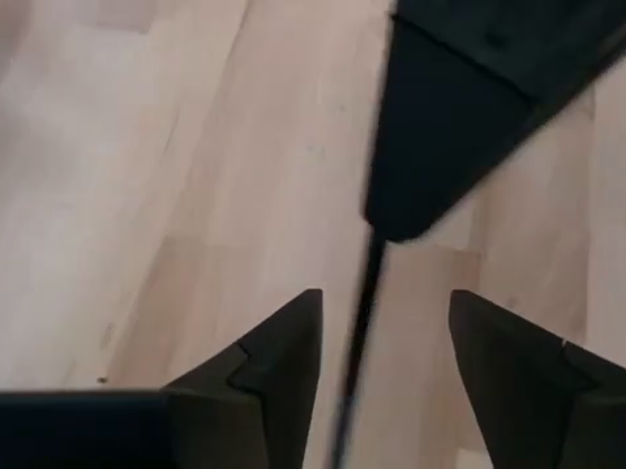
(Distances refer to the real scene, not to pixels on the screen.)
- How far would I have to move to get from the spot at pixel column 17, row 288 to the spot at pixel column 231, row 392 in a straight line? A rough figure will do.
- 18 centimeters
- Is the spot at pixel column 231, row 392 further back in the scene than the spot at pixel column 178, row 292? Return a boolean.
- false
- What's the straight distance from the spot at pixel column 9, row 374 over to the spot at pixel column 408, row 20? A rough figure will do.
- 20 centimeters
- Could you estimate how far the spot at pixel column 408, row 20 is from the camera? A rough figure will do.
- 7 centimeters
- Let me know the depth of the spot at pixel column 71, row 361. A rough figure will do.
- 18 centimeters
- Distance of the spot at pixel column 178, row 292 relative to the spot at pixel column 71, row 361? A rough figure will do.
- 5 centimeters
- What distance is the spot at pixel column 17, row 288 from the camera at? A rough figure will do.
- 19 centimeters
